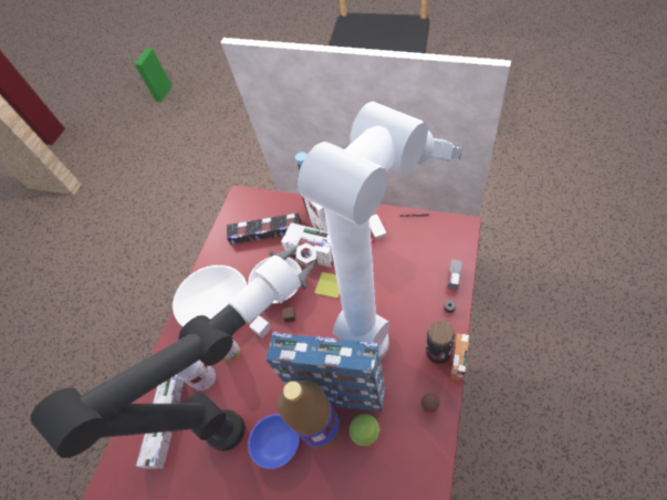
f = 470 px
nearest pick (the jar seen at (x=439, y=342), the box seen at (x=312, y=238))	jar
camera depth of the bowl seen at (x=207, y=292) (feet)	4.3
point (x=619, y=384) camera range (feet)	5.2
